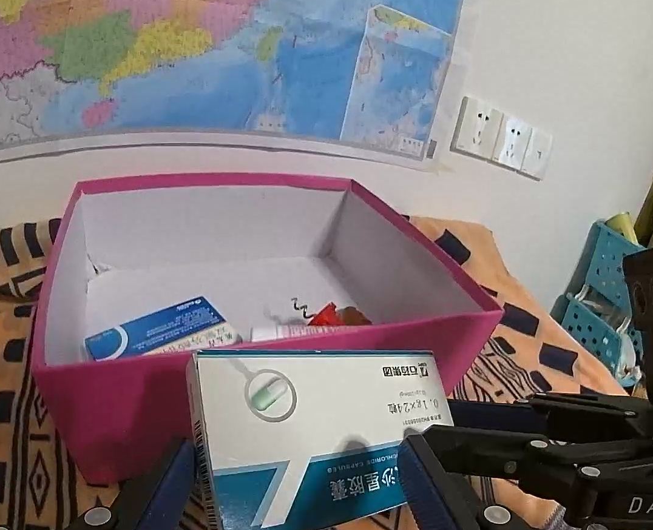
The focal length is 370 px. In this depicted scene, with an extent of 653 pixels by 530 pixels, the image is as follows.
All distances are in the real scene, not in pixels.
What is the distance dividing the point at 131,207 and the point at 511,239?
2.122 ft

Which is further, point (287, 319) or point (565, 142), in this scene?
point (565, 142)

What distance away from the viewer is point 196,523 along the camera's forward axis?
0.17 m

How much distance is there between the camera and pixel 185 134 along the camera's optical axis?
1.201 ft

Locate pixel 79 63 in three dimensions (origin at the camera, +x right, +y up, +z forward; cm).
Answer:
(-23.3, 22.1, 27.6)

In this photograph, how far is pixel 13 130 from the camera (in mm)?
270

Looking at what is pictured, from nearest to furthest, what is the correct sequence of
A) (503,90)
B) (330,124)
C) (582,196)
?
(330,124) < (503,90) < (582,196)

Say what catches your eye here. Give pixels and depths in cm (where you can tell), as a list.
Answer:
- blue crate (595, 295): 81.4 cm
- open pink box (115, 398): 14.1 cm
- smaller blue medicine box (164, 334): 25.4 cm
- map (115, 22)

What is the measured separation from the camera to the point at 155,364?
142mm

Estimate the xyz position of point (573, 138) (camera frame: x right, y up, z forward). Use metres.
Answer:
(0.494, 0.284, 0.609)

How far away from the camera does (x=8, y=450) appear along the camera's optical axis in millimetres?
159

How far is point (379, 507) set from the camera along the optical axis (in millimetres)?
115

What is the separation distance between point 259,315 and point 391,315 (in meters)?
0.13

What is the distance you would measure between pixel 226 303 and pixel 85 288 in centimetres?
14.1

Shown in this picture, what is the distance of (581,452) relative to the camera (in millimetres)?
98

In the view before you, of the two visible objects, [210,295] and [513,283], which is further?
[513,283]

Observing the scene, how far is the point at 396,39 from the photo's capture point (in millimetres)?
401

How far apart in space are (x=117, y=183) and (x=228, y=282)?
15.3cm
